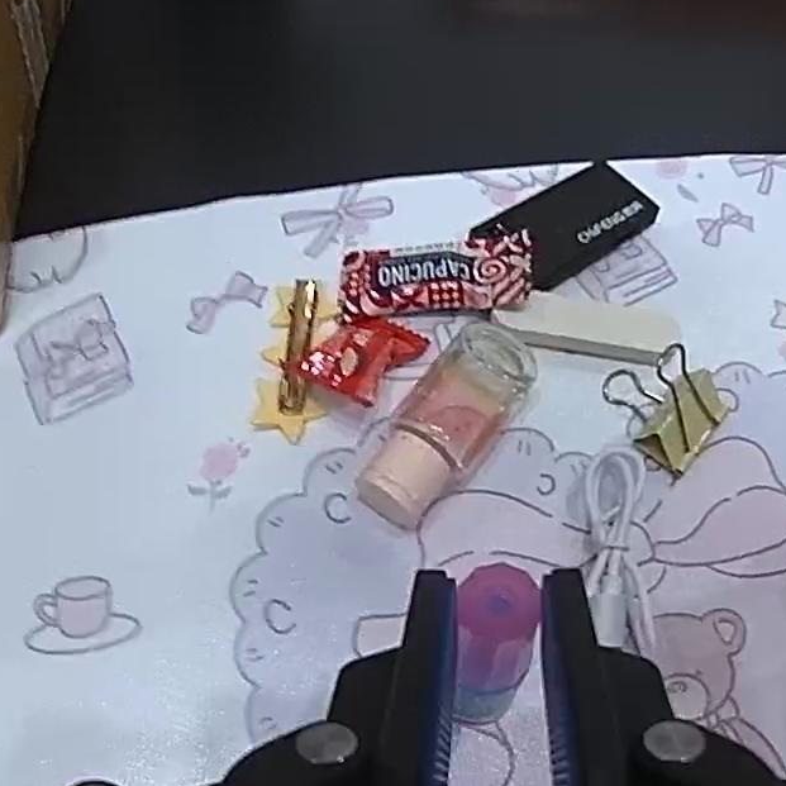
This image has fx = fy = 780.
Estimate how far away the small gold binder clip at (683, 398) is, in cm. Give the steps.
Real size ≈ 3.1 cm
Edges: (630, 433), (713, 379)
Apparent size = sqrt((713 - 630)^2 + (433 - 379)^2) = 99 px
Depth = focal length * real size / apparent size = 780 * 3.1 / 99 = 24.4 cm
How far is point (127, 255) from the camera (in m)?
0.245
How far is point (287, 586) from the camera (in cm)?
20.0
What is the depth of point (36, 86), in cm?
26.7
